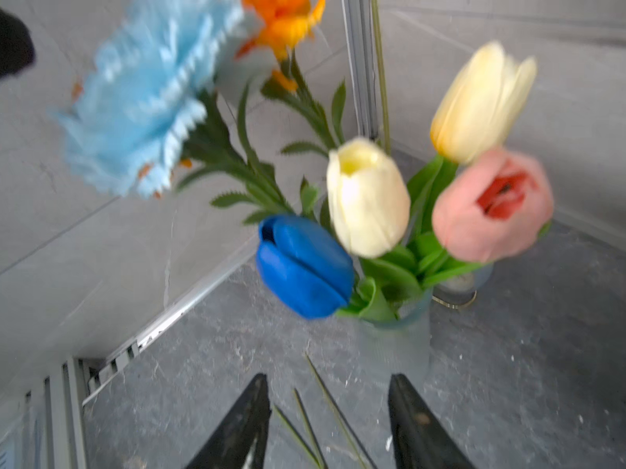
(1) Please work out how wide the dark-blue tulip at (303, 269) is. A rough figure will do. Tell me briefly.
Solution: The width across the dark-blue tulip at (303, 269) works out to 3 centimetres.
(2) What's the distance to the pink tulip at (493, 205) from the camera position? A rough figure will do. Tell me briefly.
Solution: The estimated depth of the pink tulip at (493, 205) from the camera is 8 centimetres.
(3) Give me the range from the camera to the dark-blue tulip at (303, 269). A rough figure will do. Tell me briefly.
Solution: From the lens, the dark-blue tulip at (303, 269) is about 9 centimetres away.
(4) How long would the dark-blue tulip at (303, 269) be if I held it up to a ruler? A rough figure will do. Tell me briefly.
Solution: At its longest, the dark-blue tulip at (303, 269) measures roughly 4 centimetres.
